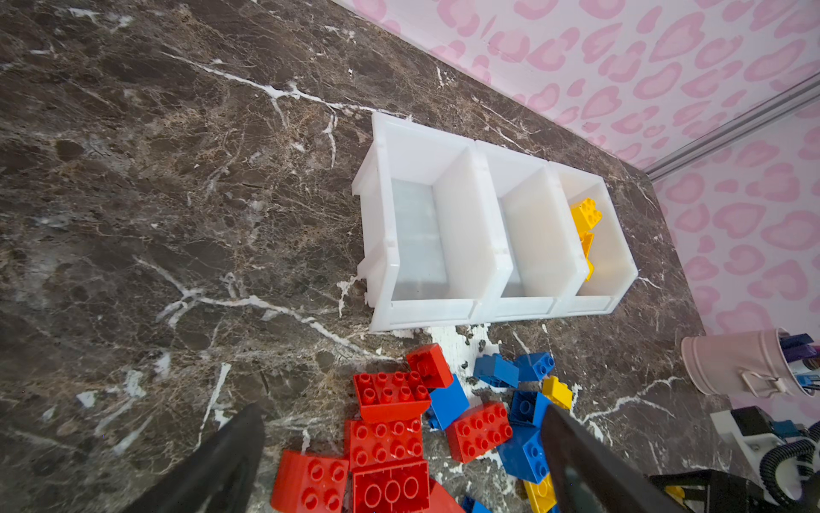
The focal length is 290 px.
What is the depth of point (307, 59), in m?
0.356
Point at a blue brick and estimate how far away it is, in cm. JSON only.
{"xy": [522, 451], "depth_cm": 27.0}
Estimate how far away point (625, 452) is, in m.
0.373
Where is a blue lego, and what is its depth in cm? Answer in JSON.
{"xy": [496, 371], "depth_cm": 28.8}
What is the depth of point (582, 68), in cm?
52.9
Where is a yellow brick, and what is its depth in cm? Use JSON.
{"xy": [556, 390], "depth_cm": 33.5}
